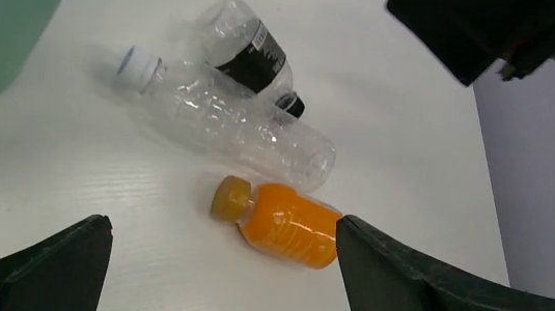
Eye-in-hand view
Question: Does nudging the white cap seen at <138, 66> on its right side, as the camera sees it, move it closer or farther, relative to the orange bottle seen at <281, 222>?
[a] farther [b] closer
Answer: [a] farther

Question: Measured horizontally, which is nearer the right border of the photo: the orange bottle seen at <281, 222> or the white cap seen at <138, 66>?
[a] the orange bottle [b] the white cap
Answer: [a] the orange bottle

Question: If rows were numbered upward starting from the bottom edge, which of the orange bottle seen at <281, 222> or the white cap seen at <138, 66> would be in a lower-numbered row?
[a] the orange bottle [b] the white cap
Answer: [a] the orange bottle

